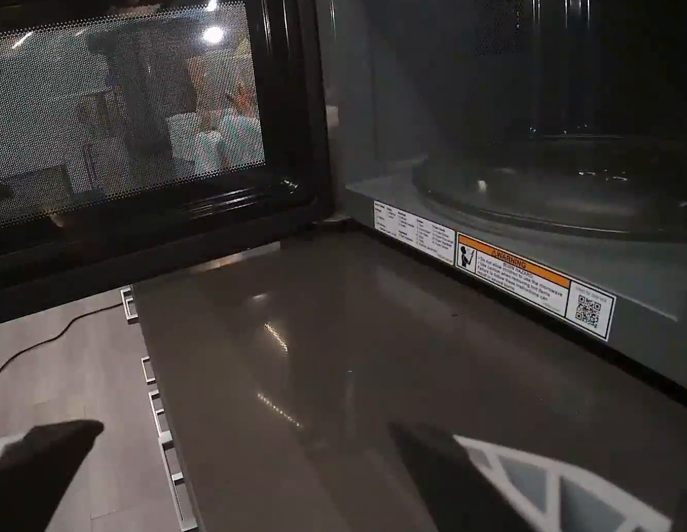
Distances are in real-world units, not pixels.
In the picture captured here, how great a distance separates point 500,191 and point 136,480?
51.52 inches

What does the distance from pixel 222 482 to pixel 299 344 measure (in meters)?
0.128

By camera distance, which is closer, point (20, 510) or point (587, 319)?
point (20, 510)

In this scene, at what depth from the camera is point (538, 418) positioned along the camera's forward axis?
0.850 ft

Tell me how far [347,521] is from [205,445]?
86mm

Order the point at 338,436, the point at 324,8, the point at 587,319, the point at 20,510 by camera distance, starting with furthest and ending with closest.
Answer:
the point at 324,8 → the point at 587,319 → the point at 338,436 → the point at 20,510

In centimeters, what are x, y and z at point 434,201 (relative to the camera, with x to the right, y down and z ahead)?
(7.7, -5.4, 43.4)

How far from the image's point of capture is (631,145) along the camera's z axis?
1.832 feet

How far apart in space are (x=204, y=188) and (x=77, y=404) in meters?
1.529

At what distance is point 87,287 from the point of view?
16.06 inches

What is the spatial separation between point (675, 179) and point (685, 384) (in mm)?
248

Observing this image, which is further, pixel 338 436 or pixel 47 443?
pixel 338 436

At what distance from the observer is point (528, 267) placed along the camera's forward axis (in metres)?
0.336

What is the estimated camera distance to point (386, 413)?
10.55 inches

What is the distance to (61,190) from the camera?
388mm

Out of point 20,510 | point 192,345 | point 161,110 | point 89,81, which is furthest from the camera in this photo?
point 161,110

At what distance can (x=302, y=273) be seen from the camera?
0.449 m

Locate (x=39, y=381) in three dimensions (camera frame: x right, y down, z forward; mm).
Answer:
(-1193, 453, 1764)

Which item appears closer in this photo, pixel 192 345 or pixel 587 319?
pixel 587 319

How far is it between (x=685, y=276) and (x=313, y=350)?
0.220 metres

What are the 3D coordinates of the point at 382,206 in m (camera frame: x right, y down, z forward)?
(0.037, -0.056, 0.476)

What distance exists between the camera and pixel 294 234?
1.734ft

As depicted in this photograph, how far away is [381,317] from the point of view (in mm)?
367
